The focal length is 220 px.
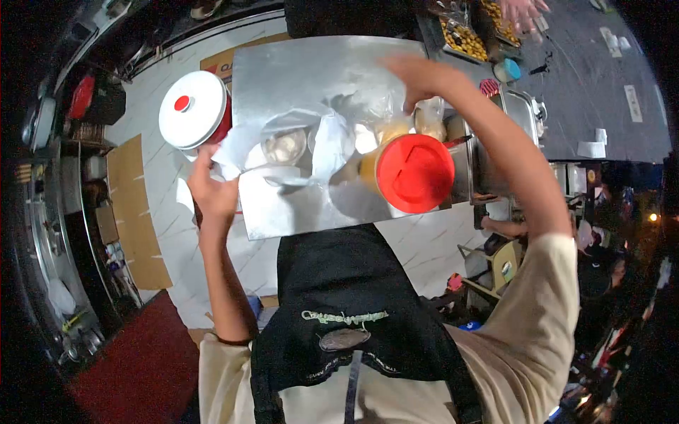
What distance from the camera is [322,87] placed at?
587 mm

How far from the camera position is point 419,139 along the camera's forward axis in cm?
38.6

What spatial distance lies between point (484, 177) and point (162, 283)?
7.335 feet

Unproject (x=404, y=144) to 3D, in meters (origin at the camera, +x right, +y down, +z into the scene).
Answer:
(0.107, -0.118, 0.388)

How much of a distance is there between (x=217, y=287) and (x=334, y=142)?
1.212 ft

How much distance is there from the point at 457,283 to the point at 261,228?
188.9cm

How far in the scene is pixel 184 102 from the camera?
0.455m

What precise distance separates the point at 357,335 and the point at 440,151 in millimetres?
355

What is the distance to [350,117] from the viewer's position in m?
0.594

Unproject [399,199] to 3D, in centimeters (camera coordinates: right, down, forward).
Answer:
(10.3, -1.4, 42.6)

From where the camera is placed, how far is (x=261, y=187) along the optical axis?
61.3cm

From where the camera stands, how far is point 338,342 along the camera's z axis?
8.07 inches

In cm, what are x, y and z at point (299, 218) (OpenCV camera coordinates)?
(-14.2, 3.3, 63.7)

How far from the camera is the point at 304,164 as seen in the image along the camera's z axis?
59.9 cm

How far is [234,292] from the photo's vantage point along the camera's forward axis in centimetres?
29.5

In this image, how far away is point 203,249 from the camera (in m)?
0.272

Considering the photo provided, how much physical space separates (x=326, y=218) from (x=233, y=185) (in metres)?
0.393
